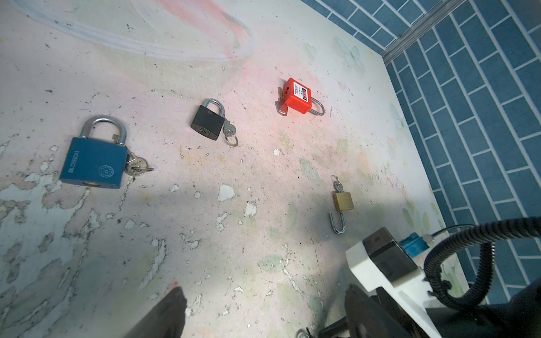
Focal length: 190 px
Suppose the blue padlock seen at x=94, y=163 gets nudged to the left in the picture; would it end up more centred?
no
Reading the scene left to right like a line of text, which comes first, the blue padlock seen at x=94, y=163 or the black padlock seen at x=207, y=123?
the blue padlock
